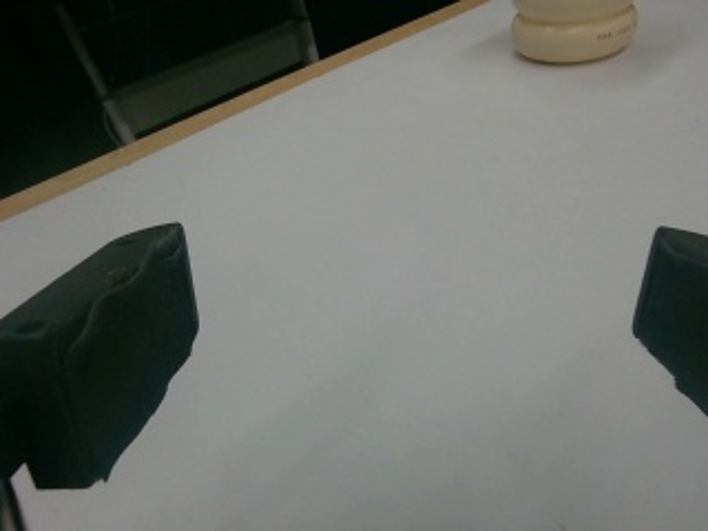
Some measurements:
closer to camera: the surface at (58, 237) or the surface at (563, 228)?
1) the surface at (563, 228) 2) the surface at (58, 237)

1

closer to camera: the surface at (91, 105) or the surface at (454, 456)?
1) the surface at (454, 456) 2) the surface at (91, 105)

1

closer to camera: the surface at (339, 60) or the surface at (609, 206)?
1) the surface at (609, 206) 2) the surface at (339, 60)

1

Let me know the depth of the surface at (122, 21).
1) 2.407 m 2) 1.532 m

2

Find the real distance, not the image one, between the surface at (339, 60) and the surface at (609, 206).
1) 0.603 m 2) 0.426 m

2

